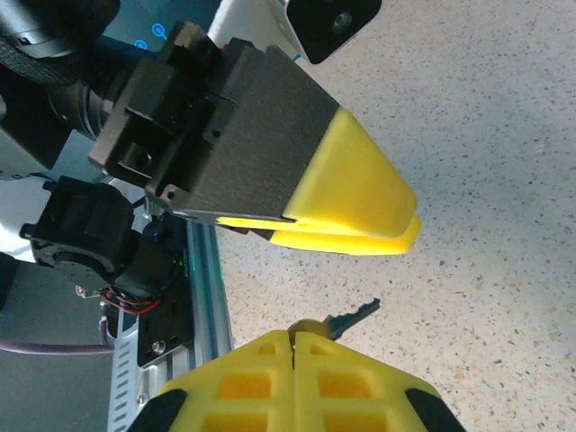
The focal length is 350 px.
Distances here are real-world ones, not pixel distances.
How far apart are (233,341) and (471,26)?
39.6 centimetres

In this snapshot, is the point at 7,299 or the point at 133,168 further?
the point at 7,299

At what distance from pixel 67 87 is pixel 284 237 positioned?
0.403 ft

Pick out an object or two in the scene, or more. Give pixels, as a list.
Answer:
- key (356, 316)

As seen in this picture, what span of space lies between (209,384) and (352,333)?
0.22 m

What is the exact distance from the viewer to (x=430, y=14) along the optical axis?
0.41 metres

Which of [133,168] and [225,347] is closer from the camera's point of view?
[133,168]

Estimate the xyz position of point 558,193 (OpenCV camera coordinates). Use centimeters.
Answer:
(18.6, -1.8, 24.0)

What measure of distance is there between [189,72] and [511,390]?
0.24 meters

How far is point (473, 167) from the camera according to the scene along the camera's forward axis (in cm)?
28.3

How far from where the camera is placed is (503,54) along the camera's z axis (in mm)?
322

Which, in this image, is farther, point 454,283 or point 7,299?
point 7,299

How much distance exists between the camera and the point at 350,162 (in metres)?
0.10

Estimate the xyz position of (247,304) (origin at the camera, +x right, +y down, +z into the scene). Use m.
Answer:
(-0.040, 0.081, 0.337)

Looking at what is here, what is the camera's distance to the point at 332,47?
0.538ft

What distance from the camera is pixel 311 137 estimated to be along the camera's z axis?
99 mm

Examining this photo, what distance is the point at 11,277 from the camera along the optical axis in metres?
0.64

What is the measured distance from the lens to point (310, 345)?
82 millimetres
